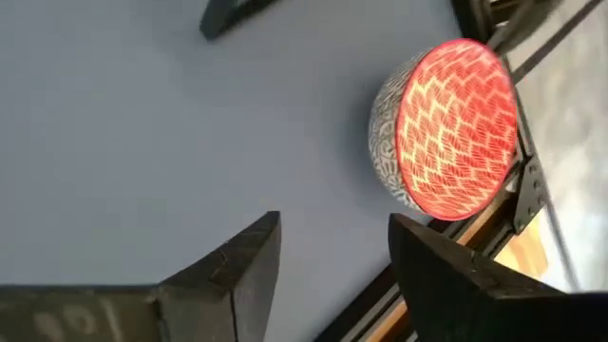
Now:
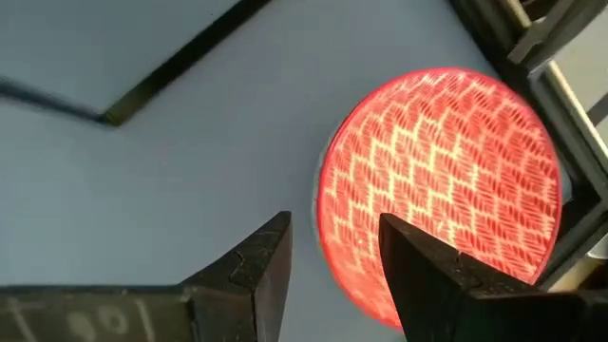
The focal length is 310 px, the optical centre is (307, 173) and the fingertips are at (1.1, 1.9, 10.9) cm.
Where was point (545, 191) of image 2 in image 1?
[506, 135]
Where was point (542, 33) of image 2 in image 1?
[505, 35]
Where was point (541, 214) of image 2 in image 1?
[502, 150]
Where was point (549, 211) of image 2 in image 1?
[507, 147]
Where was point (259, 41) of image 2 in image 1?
out of view
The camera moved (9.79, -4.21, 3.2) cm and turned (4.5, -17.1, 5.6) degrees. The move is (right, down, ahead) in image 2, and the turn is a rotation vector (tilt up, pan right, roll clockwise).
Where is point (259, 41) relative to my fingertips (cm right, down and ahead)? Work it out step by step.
Same point in image 1: out of view, so can't triangulate
Depth by eye ≈ 15.4 cm
Right of the camera = (x − centre x) × depth ÷ focal length = (259 − 307) × 15.4 ÷ 310 = -2.4 cm
Down from the camera = (y − centre y) × depth ÷ focal length = (41 − 173) × 15.4 ÷ 310 = -6.6 cm
From the fingertips = (right, down, depth) − fingertips = (-2.4, -6.6, 15.4) − (1.1, 1.9, 10.9) = (-3.5, -8.5, 4.5) cm
Between the fingers? no
